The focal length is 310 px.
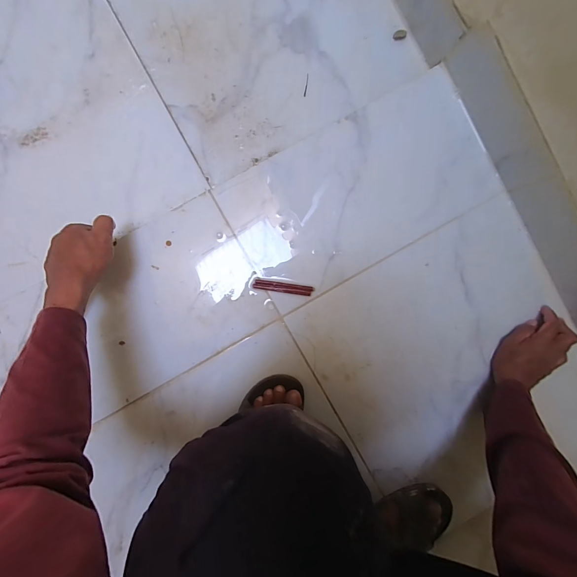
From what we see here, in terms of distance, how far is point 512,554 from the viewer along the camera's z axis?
329 mm

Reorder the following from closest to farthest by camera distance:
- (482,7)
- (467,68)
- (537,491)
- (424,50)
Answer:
(537,491) < (482,7) < (467,68) < (424,50)

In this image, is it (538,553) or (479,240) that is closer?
(538,553)

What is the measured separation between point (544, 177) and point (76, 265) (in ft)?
2.269

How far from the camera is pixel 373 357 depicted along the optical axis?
21.35 inches

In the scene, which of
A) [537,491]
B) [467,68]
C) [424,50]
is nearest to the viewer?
[537,491]

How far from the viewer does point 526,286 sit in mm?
550

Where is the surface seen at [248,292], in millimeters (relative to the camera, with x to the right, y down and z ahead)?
(-68, 6, 520)

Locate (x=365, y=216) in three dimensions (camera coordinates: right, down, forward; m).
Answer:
(0.133, -0.125, 0.527)

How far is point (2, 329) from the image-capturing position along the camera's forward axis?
1.636 ft

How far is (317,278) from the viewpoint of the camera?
0.530 m

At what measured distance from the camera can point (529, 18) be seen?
1.286 feet

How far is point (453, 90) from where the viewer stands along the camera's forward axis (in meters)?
0.525

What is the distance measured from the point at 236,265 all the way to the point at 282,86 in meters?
0.333

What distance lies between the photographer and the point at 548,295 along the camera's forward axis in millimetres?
574

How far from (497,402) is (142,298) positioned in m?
0.592

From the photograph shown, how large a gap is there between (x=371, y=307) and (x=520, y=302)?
0.270m

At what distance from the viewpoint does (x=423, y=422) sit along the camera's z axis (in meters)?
0.553

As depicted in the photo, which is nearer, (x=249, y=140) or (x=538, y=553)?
(x=538, y=553)

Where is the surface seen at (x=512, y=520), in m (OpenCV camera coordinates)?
(0.264, 0.274, 0.361)

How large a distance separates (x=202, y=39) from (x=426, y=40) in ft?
1.287

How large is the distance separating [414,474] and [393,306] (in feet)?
1.017
